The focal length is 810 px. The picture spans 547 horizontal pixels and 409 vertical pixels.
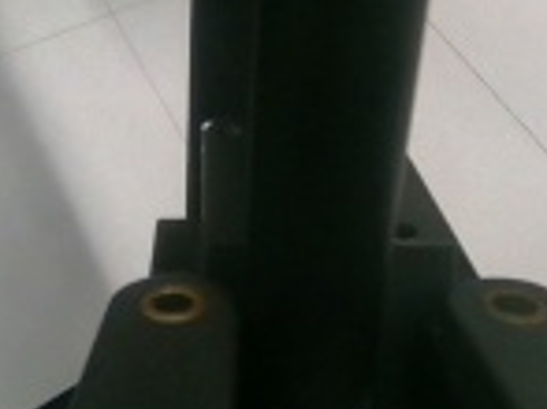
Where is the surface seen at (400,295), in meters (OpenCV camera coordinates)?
(0.012, 0.009, 0.081)

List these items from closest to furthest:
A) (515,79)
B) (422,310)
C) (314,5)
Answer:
(314,5) → (422,310) → (515,79)

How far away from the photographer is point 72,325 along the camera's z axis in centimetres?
21.6

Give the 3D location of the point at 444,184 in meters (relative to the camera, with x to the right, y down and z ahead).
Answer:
(0.049, -0.006, 0.237)

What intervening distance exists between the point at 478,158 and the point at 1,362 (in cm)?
14.5

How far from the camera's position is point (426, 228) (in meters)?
0.09

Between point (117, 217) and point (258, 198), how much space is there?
17.2cm

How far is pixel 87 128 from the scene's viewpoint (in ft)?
0.82

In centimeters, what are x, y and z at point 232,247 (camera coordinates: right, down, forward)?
(-0.4, 0.4, 7.7)

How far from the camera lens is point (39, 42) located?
0.27 m

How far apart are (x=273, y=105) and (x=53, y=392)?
0.539 ft

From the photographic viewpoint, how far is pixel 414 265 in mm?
82

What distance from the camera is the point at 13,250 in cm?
22.8

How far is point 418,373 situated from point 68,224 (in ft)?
0.55

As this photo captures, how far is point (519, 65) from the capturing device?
25.9 centimetres

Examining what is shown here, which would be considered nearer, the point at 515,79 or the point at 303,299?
the point at 303,299

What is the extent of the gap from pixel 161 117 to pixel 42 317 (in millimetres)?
72

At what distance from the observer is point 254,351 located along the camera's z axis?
0.07 meters

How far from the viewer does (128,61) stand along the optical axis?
0.865 feet

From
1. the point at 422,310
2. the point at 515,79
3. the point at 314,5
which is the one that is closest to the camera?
the point at 314,5

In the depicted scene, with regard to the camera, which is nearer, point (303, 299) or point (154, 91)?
point (303, 299)

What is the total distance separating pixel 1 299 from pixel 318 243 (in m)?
0.17

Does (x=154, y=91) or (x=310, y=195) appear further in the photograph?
(x=154, y=91)
